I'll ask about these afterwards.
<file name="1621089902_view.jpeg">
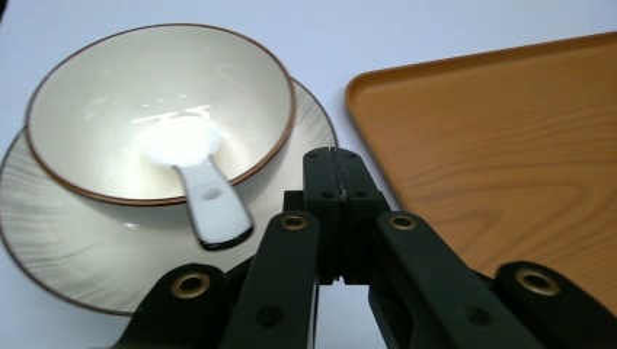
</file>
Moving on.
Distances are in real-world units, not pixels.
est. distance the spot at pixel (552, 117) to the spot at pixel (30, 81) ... 16.3 inches
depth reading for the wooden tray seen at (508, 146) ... 9.2 inches
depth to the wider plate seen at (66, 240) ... 5.8 inches
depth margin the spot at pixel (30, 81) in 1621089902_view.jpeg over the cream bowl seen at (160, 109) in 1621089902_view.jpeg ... 2.3 inches
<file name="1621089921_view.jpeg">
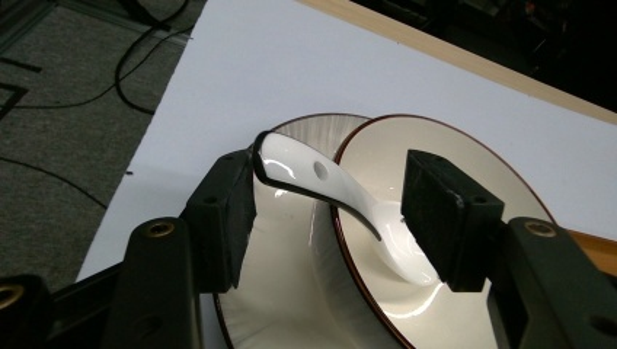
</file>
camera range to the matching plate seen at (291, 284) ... 5.5 inches
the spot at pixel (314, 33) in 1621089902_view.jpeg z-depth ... 11.7 inches
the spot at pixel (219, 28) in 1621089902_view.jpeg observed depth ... 6.8 inches
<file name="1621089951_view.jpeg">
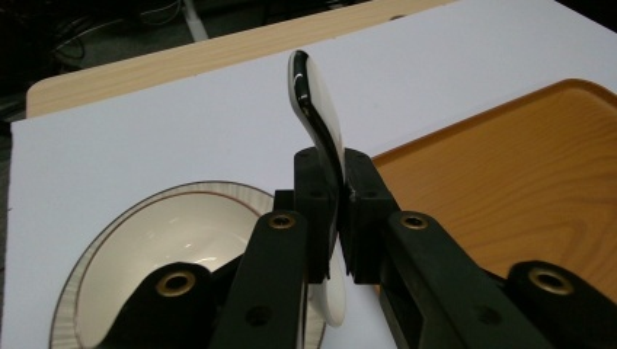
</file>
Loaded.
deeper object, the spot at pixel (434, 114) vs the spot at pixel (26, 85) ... the spot at pixel (26, 85)
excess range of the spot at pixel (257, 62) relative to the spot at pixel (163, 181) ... 3.9 inches
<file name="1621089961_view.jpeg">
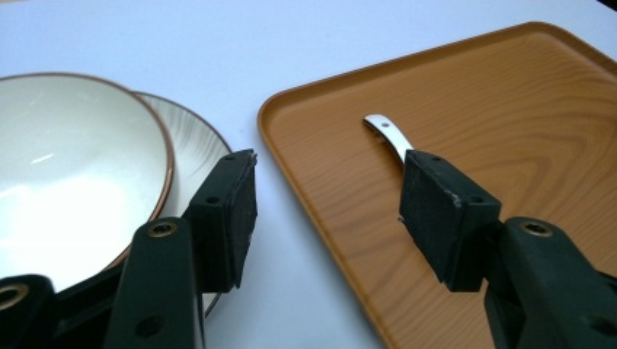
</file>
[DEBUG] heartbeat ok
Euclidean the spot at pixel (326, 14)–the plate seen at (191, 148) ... 8.7 inches
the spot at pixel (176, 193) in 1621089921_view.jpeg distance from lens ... 6.5 inches
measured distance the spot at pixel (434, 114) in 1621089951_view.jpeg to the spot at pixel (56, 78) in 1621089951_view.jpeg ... 18.8 inches
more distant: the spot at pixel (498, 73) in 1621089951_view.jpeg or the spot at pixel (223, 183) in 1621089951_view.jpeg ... the spot at pixel (498, 73) in 1621089951_view.jpeg
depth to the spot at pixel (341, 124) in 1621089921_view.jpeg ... 7.7 inches
